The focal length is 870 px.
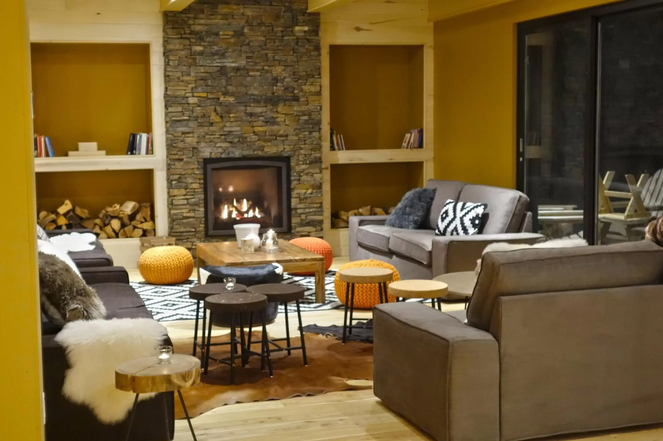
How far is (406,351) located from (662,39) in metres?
3.68

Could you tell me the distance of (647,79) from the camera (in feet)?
21.4

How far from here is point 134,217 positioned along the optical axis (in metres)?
9.01

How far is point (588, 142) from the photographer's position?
23.3ft

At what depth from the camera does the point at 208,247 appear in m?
7.35

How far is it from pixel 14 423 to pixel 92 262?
3.14 metres

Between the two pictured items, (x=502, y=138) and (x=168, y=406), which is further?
(x=502, y=138)

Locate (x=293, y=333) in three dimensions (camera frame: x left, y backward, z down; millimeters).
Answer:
(256, -5941, 767)

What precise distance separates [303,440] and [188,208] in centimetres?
515

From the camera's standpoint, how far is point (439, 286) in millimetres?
4961

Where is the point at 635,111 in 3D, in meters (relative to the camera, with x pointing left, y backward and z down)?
(-2.31, -6.66, -0.83)

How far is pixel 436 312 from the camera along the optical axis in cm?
413

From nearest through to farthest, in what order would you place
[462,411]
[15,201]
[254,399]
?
[15,201] < [462,411] < [254,399]

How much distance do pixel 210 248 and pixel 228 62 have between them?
2.29 metres

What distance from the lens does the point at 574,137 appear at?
736 cm

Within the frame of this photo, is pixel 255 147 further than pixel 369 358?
Yes

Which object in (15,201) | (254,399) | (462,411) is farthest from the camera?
(254,399)

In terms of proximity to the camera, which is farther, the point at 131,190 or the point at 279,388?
the point at 131,190

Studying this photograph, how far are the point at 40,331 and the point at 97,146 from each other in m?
6.13

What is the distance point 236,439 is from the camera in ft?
12.9

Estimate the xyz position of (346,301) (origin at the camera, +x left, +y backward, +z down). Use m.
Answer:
(-0.10, -5.66, 0.52)

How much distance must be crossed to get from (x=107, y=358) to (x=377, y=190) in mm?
6652

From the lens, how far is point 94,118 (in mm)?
9070
